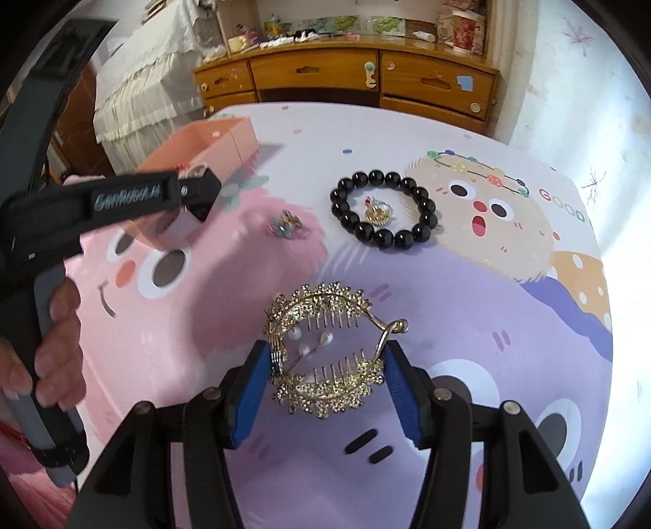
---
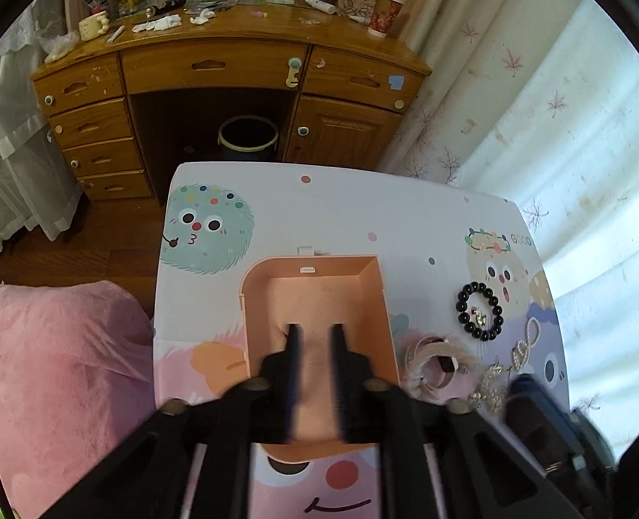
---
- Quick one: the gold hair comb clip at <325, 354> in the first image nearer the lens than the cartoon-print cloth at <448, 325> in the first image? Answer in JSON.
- {"value": true}
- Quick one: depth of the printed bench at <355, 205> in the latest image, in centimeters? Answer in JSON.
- {"value_cm": 34.8}
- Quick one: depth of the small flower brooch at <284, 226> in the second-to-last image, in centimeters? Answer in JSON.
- {"value_cm": 19.8}
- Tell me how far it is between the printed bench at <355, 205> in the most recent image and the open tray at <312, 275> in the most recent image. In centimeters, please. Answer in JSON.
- {"value_cm": 12.5}
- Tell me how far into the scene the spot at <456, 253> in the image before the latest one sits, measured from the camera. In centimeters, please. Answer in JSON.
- {"value_cm": 17.5}
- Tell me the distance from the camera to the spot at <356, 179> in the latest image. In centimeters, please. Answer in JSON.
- {"value_cm": 37.1}
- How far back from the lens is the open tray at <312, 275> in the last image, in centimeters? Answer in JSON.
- {"value_cm": 27.8}
